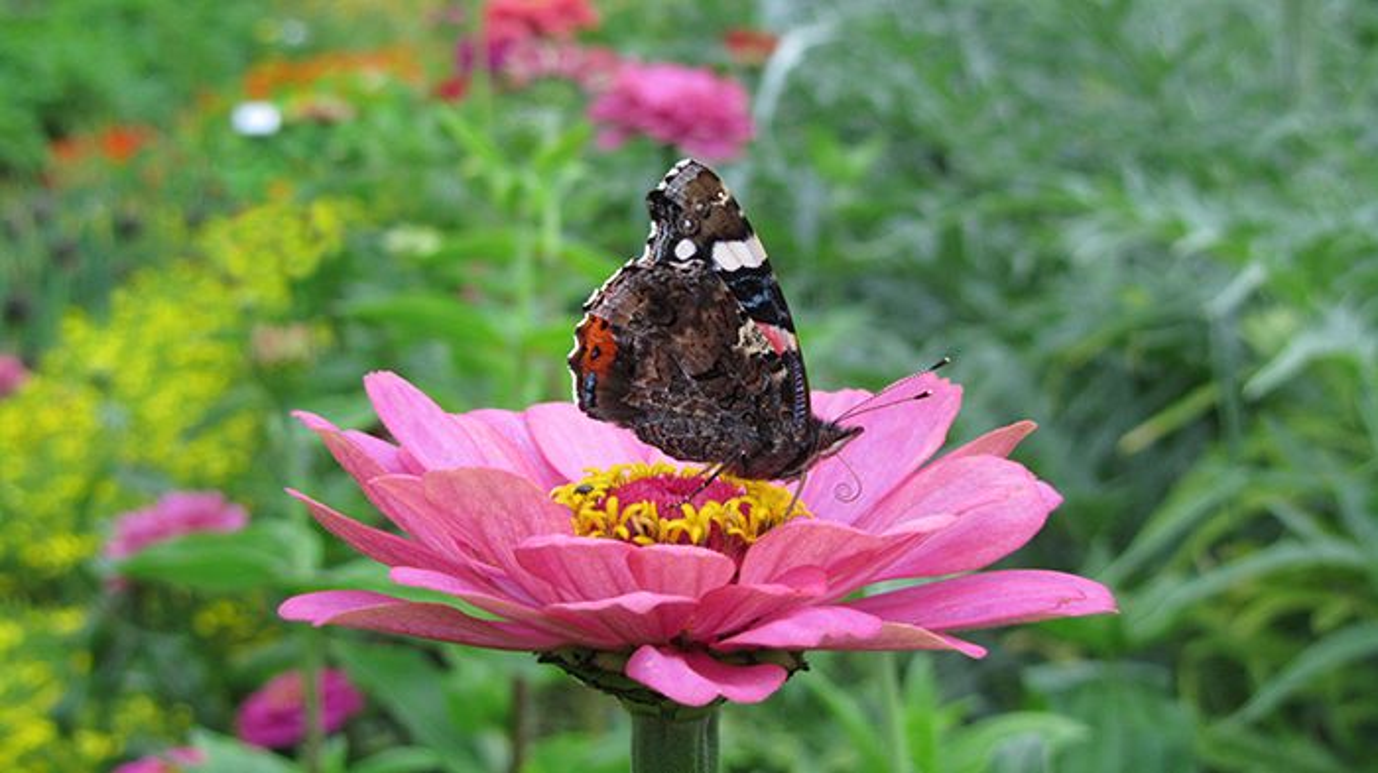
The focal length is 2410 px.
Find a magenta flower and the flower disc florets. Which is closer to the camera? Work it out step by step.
Magenta flower: at (676, 549), depth: about 21.1 cm
Flower disc florets: at (676, 506), depth: about 25.1 cm
Compare the depths: 21.1 < 25.1
Closer: magenta flower
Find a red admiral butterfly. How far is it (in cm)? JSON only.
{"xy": [703, 341], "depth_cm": 27.1}
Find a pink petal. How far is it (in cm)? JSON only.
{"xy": [410, 620], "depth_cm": 21.6}
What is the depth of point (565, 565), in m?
0.217
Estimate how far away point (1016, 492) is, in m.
0.229
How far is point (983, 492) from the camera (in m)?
0.230
